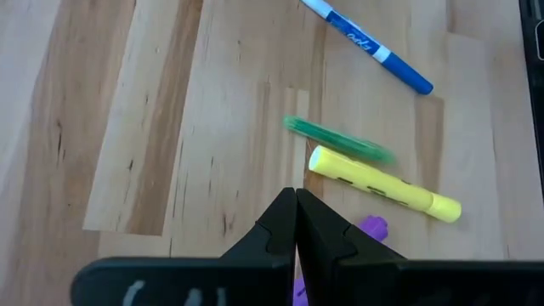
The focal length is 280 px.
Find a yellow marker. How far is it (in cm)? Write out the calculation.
Location: (329, 162)
Edges: (381, 195), (389, 175)
Size in the image = √((389 − 381)² + (195 − 175)²) = 22 px
Real size ≈ 1.5 cm
Distance from the camera = focal length × real size ÷ size in the image = 280 × 1.5 ÷ 22 = 19.1 cm
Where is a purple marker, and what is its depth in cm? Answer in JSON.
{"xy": [372, 225], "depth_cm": 18.4}
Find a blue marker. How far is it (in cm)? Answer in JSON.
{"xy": [399, 68], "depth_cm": 22.2}
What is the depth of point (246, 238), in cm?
6.6
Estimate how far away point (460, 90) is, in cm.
24.5
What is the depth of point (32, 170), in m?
0.16
